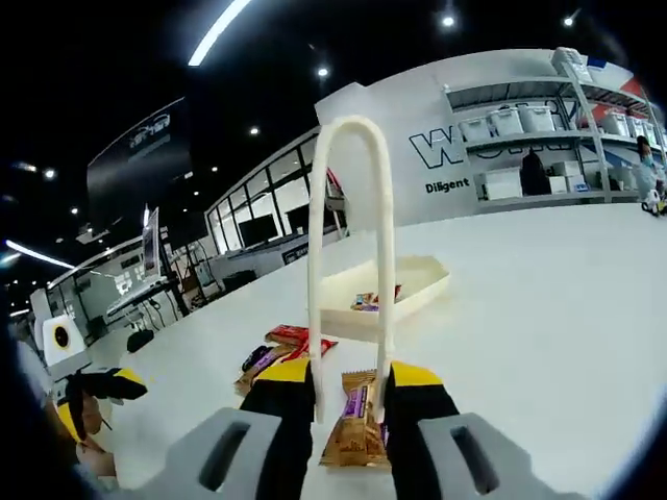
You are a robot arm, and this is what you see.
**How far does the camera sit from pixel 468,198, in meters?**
2.135 m

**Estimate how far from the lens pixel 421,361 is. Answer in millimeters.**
174 mm

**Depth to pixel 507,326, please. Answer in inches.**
6.7 in

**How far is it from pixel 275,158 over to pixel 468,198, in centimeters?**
349.5 cm

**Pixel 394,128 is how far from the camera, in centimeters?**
222.7 cm

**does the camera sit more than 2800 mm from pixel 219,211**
yep

